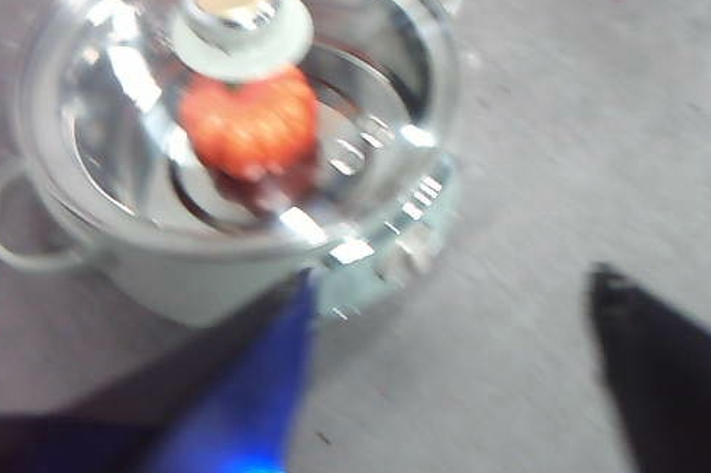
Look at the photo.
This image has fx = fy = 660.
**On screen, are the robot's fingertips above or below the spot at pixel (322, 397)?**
above

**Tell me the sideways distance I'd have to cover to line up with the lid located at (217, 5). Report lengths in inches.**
5 in to the left

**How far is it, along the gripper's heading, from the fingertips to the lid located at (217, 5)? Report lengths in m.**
about 0.22 m

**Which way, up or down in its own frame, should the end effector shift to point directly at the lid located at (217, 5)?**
up

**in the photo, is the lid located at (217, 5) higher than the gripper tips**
yes

